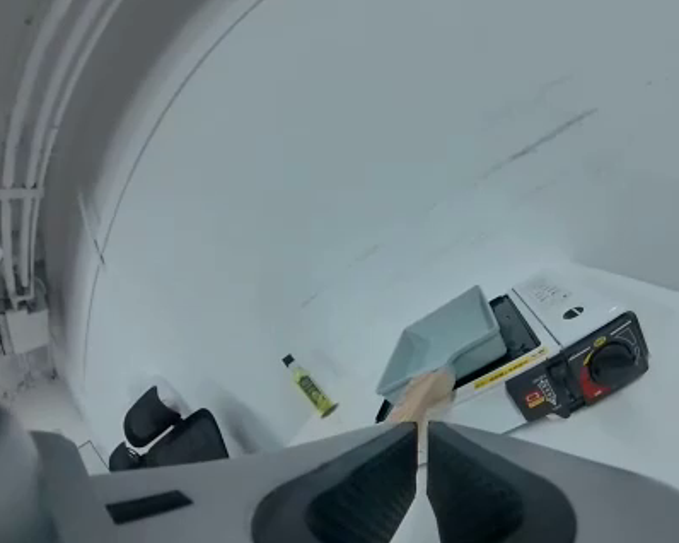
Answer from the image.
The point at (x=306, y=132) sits 0.775 metres from the camera.
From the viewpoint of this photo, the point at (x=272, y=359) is 0.952 metres away.
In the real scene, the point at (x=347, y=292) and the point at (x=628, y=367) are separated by 0.696 metres, point to point.
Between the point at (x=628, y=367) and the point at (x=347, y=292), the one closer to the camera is the point at (x=628, y=367).
